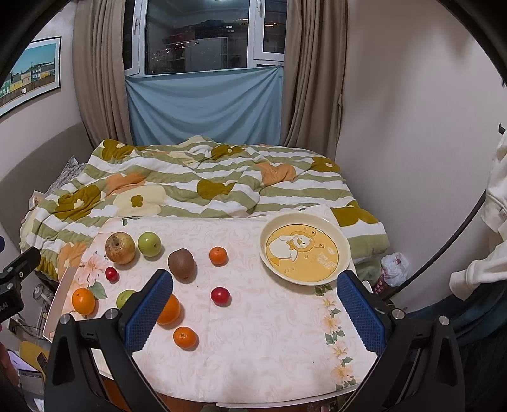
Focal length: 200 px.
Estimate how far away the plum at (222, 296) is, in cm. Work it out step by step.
Physical size ~ 3.3 cm
Opposite edges: (210, 296), (230, 296)
Size in the image = 230 - 210 = 20 px
Distance from the camera = focal length * physical size / size in the image = 200 * 3.3 / 20 = 33.0 cm
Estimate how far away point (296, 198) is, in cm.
88.9
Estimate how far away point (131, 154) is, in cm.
94.5
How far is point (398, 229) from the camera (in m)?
0.73
